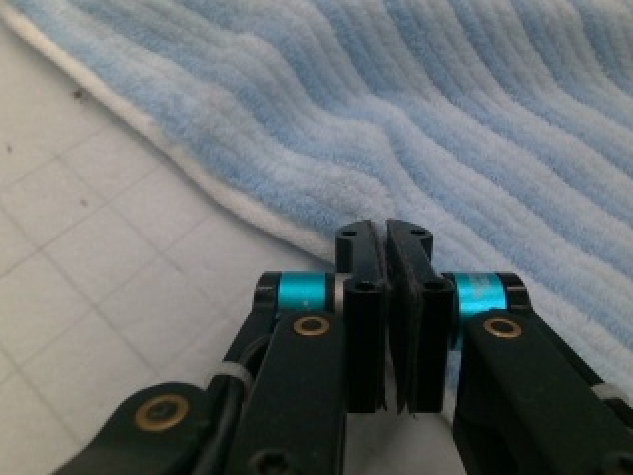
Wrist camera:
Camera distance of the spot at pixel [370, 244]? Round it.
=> Roughly 4 in from the viewpoint.
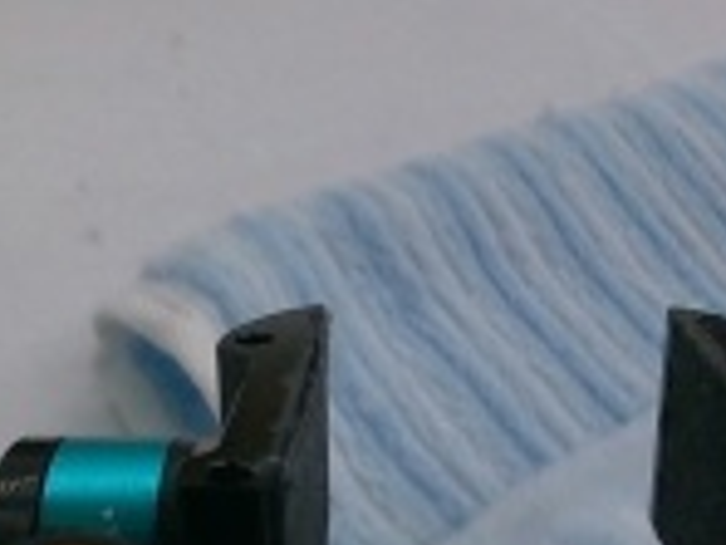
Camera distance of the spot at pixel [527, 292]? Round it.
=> Roughly 8 in from the viewpoint.
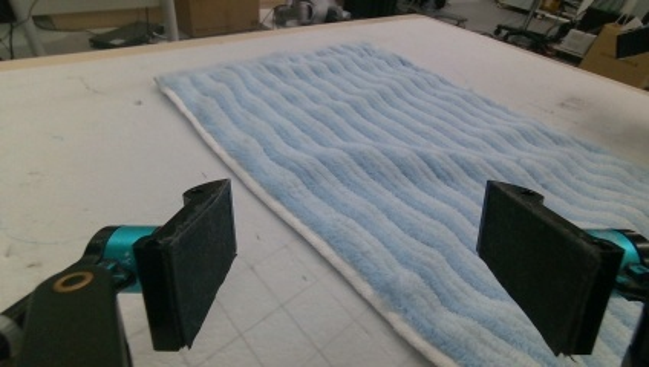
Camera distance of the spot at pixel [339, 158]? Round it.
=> Roughly 9 in from the viewpoint.
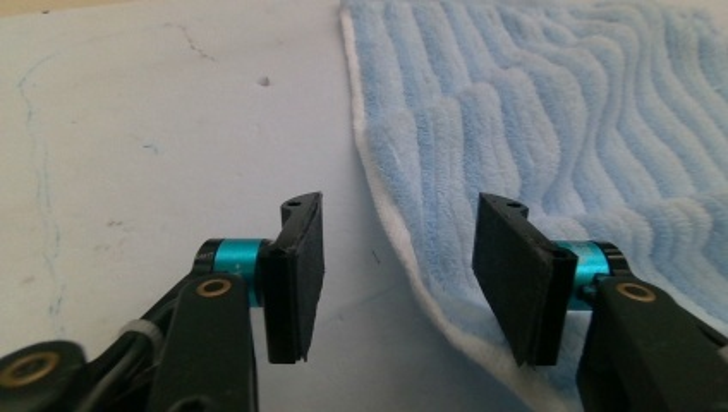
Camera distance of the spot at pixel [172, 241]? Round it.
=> Roughly 5 in from the viewpoint.
